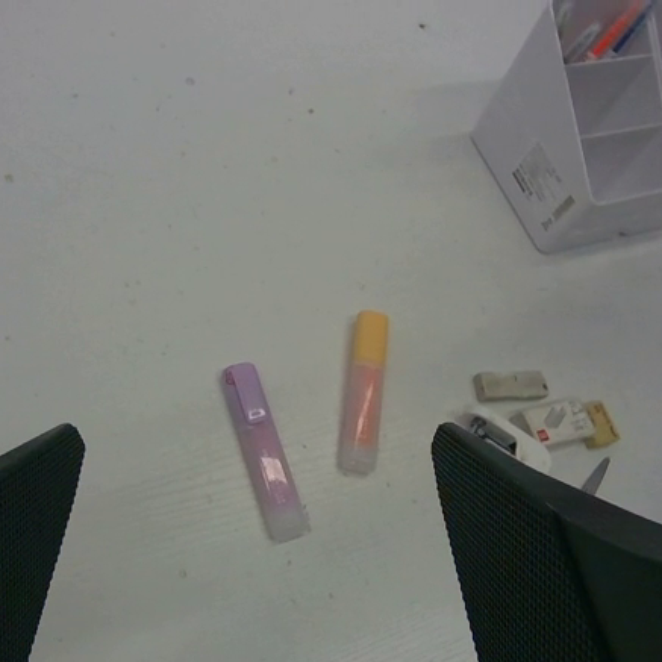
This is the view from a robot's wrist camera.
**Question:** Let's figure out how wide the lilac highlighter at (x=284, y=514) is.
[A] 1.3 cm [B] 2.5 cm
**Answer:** [B] 2.5 cm

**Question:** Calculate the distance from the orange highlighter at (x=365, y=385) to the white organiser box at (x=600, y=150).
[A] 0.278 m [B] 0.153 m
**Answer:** [A] 0.278 m

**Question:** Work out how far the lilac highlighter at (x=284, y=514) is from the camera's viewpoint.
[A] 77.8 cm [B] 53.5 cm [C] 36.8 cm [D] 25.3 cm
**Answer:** [C] 36.8 cm

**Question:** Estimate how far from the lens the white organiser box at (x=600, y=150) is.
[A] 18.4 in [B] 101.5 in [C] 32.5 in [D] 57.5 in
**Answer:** [A] 18.4 in

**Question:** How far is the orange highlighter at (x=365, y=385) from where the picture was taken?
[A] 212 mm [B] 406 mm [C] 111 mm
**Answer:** [B] 406 mm

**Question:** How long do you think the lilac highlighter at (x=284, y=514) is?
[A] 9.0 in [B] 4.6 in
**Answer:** [B] 4.6 in

